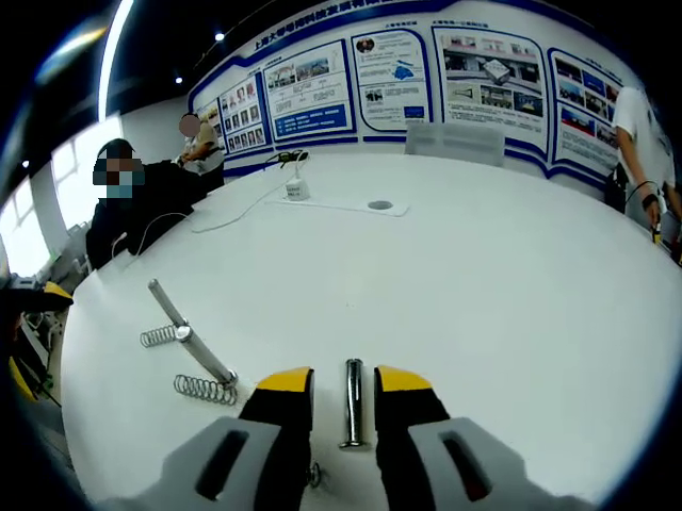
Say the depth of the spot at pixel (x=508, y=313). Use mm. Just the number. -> 150
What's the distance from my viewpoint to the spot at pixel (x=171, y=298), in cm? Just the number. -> 21.4
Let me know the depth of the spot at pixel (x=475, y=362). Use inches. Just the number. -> 4.9
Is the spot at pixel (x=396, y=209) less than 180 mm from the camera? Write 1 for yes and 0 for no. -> 0
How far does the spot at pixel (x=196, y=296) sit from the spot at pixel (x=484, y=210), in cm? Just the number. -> 44.1
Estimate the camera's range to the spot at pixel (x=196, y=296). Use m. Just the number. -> 0.215
